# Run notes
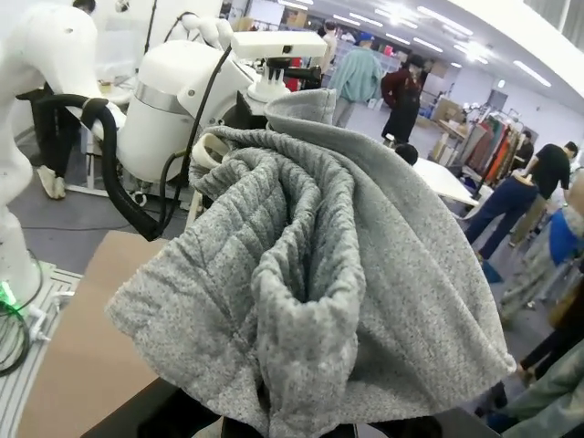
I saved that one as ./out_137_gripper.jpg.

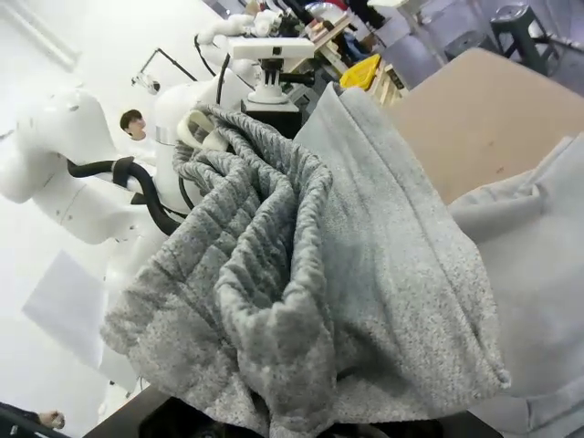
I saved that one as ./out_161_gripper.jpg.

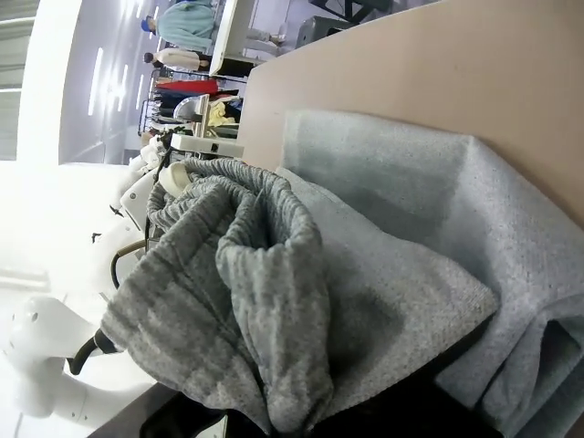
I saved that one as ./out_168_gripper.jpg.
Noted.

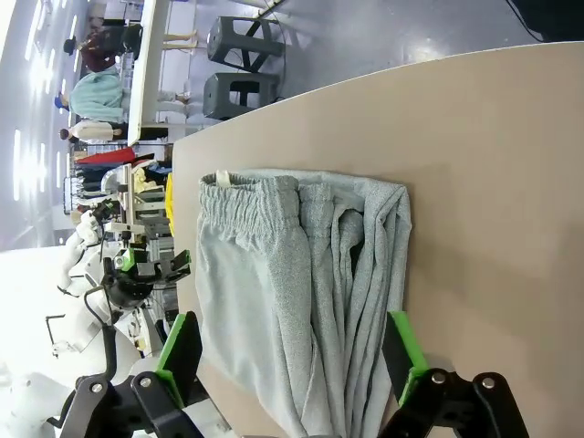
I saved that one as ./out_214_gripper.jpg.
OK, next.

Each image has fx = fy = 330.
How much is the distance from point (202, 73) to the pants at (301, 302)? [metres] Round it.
3.7

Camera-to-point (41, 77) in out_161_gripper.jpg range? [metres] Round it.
2.8

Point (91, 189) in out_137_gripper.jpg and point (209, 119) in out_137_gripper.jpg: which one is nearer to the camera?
point (209, 119) in out_137_gripper.jpg

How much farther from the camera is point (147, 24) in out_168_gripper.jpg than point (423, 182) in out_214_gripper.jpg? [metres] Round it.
2.7

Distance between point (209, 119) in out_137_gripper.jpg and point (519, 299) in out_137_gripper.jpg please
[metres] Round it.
2.7

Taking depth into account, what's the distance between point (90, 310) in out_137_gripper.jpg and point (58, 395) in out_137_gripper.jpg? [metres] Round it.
0.2

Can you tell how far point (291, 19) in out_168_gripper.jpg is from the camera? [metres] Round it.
3.3

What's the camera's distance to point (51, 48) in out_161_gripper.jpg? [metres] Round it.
2.9

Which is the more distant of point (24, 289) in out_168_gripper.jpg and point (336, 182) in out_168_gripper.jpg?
point (24, 289) in out_168_gripper.jpg

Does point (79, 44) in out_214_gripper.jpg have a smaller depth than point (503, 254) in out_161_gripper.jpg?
No.

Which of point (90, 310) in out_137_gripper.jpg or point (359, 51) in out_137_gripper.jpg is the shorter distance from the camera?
point (90, 310) in out_137_gripper.jpg

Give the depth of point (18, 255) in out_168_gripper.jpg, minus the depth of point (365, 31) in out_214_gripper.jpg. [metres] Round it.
2.0

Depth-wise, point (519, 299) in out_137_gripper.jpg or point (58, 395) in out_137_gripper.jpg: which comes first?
point (58, 395) in out_137_gripper.jpg

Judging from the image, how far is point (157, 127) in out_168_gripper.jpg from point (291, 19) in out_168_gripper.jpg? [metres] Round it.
2.0

